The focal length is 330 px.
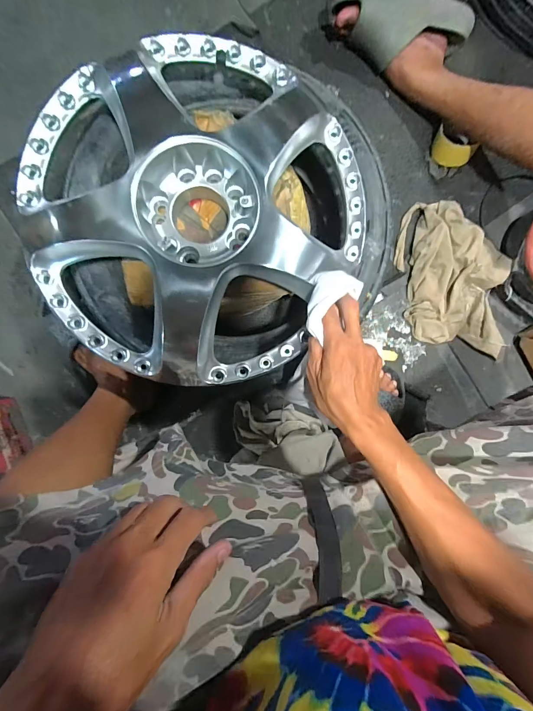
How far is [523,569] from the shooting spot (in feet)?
0.985

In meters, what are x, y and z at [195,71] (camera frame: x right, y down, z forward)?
(-0.105, -0.419, 0.490)

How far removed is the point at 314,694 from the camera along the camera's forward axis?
7.46 inches

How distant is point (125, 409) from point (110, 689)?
0.383m

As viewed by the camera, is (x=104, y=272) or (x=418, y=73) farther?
(x=418, y=73)

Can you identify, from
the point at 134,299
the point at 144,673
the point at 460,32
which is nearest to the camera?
the point at 144,673

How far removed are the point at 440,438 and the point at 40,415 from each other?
0.715 m

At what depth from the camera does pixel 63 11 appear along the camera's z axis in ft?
2.038

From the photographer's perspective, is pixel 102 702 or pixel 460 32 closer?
pixel 102 702

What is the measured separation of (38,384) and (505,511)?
0.757 meters

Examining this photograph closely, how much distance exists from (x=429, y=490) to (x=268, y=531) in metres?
0.168

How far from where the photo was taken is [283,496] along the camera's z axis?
0.377 metres

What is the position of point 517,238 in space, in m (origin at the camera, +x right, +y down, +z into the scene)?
(0.500, -0.234, 0.660)

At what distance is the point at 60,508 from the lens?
0.953 ft

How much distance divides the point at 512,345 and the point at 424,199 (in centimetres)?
36.1

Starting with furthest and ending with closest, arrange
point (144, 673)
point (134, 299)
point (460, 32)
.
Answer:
point (460, 32)
point (134, 299)
point (144, 673)

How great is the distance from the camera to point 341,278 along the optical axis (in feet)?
1.340

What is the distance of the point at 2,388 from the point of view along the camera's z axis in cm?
65.9

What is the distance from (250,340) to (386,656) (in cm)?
40.5

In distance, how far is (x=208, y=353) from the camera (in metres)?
0.419

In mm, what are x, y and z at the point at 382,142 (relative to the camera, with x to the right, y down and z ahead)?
(238, -437, 680)

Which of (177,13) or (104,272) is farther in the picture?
(177,13)

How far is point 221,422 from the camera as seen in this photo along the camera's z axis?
0.672m
